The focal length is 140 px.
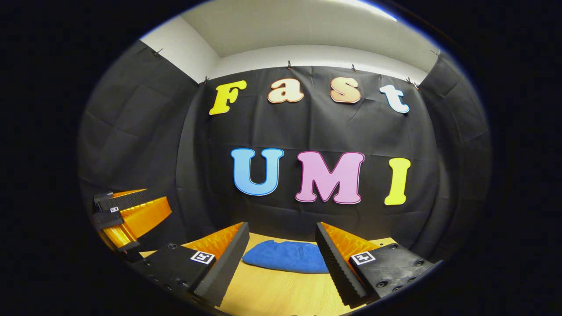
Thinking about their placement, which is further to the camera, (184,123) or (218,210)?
(218,210)

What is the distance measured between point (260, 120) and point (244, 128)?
0.111 m

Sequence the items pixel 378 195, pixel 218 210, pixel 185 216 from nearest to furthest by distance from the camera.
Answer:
pixel 378 195, pixel 185 216, pixel 218 210

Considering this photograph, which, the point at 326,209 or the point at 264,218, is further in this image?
the point at 264,218

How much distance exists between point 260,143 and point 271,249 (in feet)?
2.287

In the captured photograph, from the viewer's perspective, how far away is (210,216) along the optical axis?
870 millimetres

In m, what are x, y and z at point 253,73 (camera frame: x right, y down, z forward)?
(-0.225, -0.779, 0.865)

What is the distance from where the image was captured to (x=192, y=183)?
786 millimetres

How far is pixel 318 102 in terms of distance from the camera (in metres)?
0.760

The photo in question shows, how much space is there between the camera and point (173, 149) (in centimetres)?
71.2

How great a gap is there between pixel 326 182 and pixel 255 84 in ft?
2.877

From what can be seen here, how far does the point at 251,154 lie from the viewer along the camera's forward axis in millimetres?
816

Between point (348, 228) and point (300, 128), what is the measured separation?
2.390 ft

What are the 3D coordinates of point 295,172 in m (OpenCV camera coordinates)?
(0.075, 0.067, 0.766)

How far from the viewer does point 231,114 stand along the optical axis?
86.5 cm

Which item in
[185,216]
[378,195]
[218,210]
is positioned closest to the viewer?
[378,195]

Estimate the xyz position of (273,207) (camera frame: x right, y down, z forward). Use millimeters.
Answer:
(-49, 311, 789)

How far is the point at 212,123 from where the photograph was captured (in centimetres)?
88.5

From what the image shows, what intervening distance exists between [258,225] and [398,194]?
0.897 metres

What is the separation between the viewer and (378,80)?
2.211ft

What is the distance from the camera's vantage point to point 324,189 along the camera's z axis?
0.716m

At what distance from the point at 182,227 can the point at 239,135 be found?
85.0 centimetres
